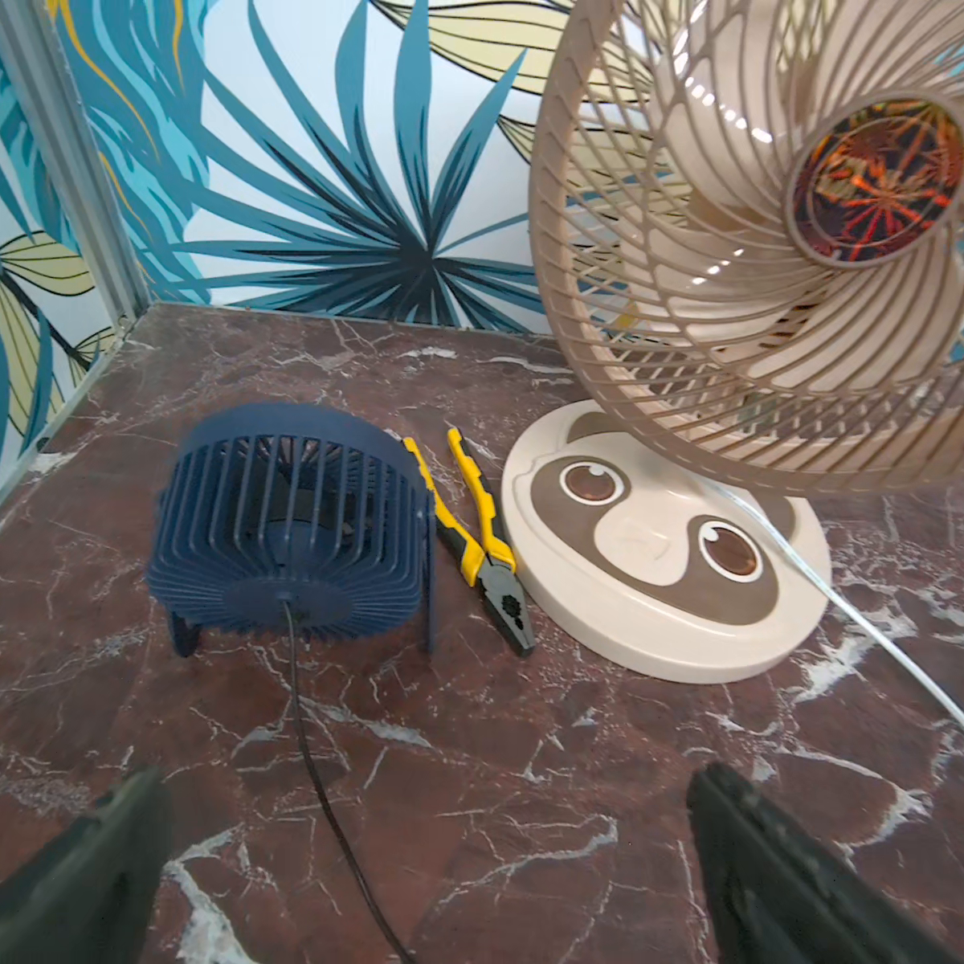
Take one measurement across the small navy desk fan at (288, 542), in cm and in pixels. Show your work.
True size ≈ 10.3 cm
Endpoints: (273, 403), (298, 628)
Size in the image = √((298 - 273)² + (628 - 403)²) = 226 px
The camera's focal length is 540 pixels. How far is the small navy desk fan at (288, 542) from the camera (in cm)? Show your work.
Depth = focal length × true size / size in the image = 540 × 10.3 / 226 = 24.6 cm
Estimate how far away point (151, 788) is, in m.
0.091
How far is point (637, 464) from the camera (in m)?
0.381
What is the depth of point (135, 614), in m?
0.328
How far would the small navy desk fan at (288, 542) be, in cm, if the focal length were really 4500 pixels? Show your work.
Depth = focal length × true size / size in the image = 4500 × 10.3 / 226 = 205.1 cm
